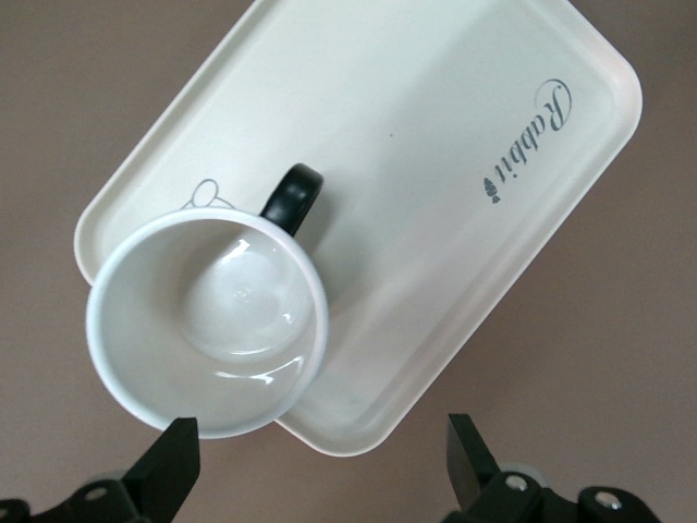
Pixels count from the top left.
Q1. To put the tray located at (459, 122) dead centre, is aiming the camera a bit more to the left the correct fix?
A1. No.

Q2. Would rotating the camera to the right push the tray located at (459, 122) further from the centre of view?
A2. No.

